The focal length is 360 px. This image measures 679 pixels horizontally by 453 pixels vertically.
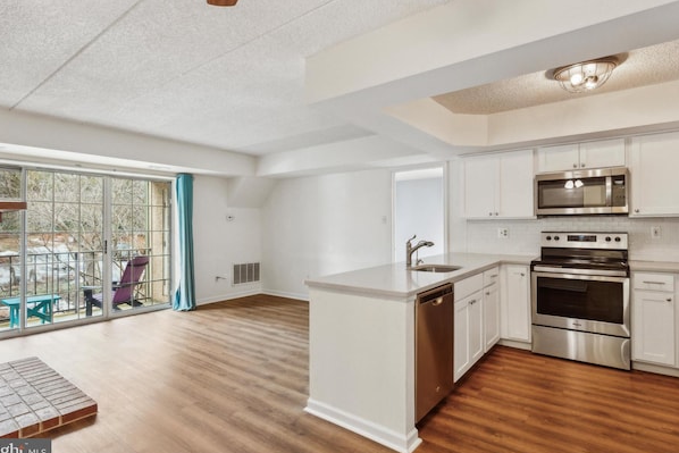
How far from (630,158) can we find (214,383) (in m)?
4.25

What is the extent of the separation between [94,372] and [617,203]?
200 inches

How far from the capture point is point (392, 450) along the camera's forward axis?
2.15 metres

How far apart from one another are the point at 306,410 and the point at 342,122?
288 cm

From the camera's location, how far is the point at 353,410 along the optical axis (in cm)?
240

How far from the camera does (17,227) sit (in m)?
4.45

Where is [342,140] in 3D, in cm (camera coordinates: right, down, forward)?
(4, -120, 504)

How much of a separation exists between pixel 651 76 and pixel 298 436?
3.79m

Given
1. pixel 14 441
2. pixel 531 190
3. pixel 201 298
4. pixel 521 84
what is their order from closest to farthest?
pixel 14 441 → pixel 521 84 → pixel 531 190 → pixel 201 298

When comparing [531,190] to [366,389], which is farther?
[531,190]

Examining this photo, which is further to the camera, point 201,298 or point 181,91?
point 201,298

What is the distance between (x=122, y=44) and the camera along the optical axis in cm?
232

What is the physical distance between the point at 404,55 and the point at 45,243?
16.7 ft

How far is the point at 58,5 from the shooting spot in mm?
1903

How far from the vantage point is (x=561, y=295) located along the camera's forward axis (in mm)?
3517

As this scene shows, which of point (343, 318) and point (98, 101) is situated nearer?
point (343, 318)

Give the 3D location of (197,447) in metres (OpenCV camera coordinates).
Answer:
(-0.85, 1.32, 2.19)

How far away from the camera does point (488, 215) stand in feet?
13.6

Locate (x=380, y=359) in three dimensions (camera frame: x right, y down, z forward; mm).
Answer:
(258, 827, 2281)

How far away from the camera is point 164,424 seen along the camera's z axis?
2451 mm

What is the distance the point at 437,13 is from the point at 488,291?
2.58 m

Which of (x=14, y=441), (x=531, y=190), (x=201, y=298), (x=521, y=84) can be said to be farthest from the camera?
(x=201, y=298)

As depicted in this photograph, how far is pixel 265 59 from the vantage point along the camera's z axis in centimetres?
253
